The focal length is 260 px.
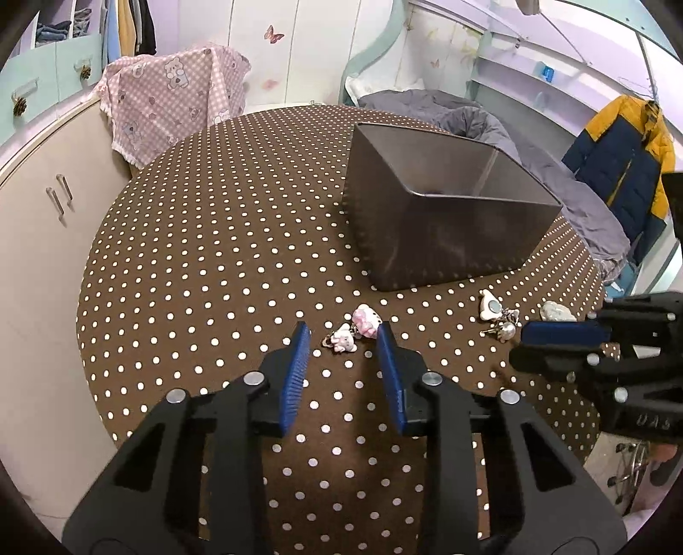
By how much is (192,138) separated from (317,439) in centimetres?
35.0

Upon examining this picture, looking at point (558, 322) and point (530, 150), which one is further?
point (530, 150)

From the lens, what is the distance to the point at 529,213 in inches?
5.20

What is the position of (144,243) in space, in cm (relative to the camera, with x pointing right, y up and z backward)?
(-14.3, 1.5, -15.0)

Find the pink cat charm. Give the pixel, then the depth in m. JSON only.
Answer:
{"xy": [366, 321], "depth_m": 0.128}

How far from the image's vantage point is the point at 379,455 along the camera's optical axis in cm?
9.1

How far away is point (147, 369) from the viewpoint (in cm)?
9.7

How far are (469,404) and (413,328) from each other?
74 millimetres

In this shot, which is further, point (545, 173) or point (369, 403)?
point (545, 173)

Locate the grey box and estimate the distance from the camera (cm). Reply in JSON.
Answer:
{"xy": [444, 239], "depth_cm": 13.0}

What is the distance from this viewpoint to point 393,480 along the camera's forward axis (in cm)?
8.3

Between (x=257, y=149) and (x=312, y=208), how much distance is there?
126 millimetres

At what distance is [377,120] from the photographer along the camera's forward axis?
378 mm

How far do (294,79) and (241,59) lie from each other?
41.8 centimetres

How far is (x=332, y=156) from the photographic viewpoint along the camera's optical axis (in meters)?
0.264

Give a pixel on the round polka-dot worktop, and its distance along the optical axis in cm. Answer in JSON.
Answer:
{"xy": [205, 265], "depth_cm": 14.6}

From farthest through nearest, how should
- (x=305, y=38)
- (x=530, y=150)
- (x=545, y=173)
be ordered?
(x=305, y=38) > (x=530, y=150) > (x=545, y=173)

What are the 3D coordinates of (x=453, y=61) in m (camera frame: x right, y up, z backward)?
(0.863, 1.586, -1.476)

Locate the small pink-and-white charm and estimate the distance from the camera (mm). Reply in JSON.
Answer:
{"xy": [342, 342], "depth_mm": 122}

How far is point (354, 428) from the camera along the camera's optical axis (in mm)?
99

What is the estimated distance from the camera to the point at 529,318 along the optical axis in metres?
0.152
